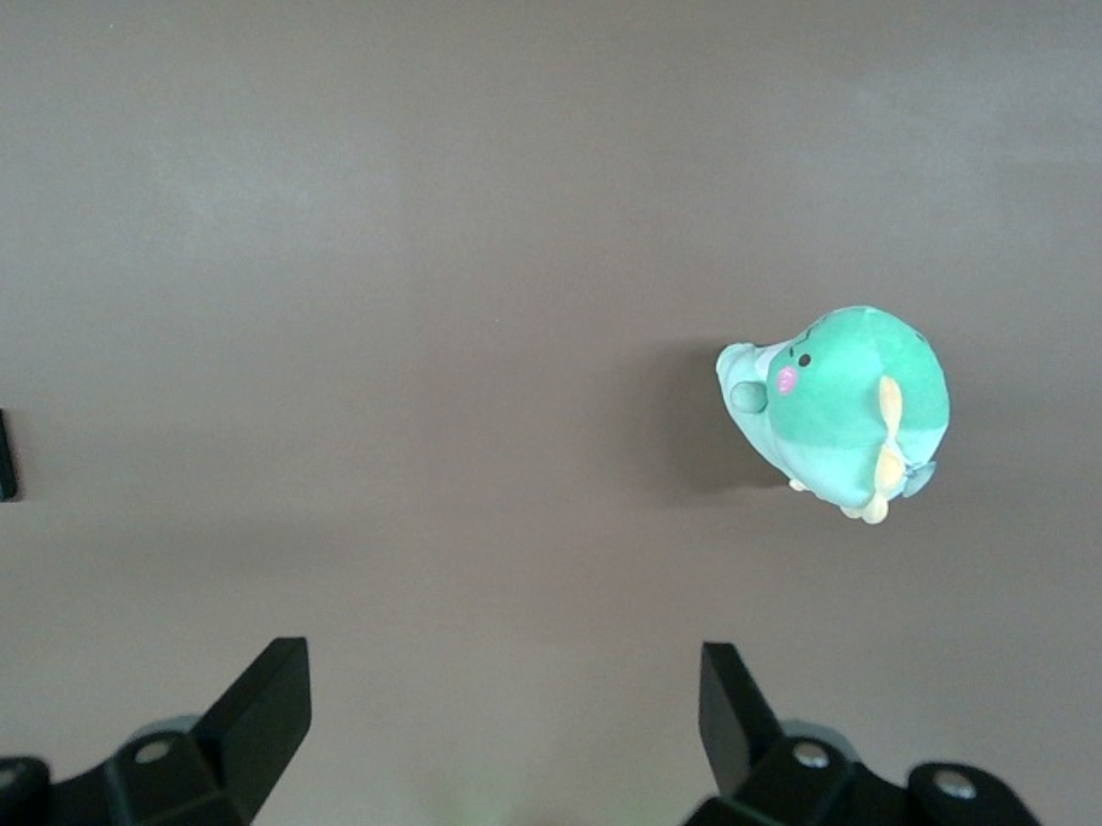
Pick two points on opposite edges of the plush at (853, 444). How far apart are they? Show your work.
Real span ≈ 12.8 cm
Edges: (813, 323), (879, 522)
Apparent span = sqrt((879 - 813)^2 + (522 - 323)^2) = 210 px
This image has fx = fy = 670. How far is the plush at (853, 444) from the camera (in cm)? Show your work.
Depth = focal length * real span / apparent span = 670 * 12.8 / 210 = 40.8 cm
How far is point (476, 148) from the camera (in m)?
0.525
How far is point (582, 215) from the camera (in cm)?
53.3
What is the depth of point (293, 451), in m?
0.581
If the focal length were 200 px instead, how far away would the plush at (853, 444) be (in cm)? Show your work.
Depth = focal length * real span / apparent span = 200 * 12.8 / 210 = 12.2 cm
